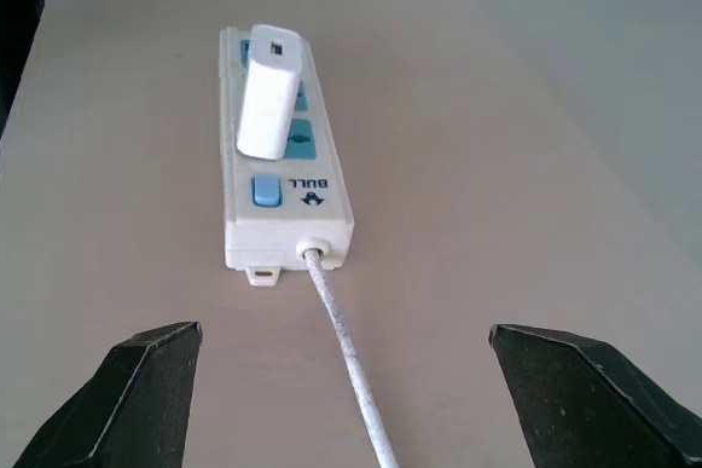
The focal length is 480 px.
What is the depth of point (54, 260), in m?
0.233
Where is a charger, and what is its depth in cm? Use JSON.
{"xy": [267, 108], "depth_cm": 21.3}
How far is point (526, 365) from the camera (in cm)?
9.1
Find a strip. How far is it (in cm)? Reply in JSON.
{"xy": [282, 207], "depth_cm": 21.5}
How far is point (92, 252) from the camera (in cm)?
24.0
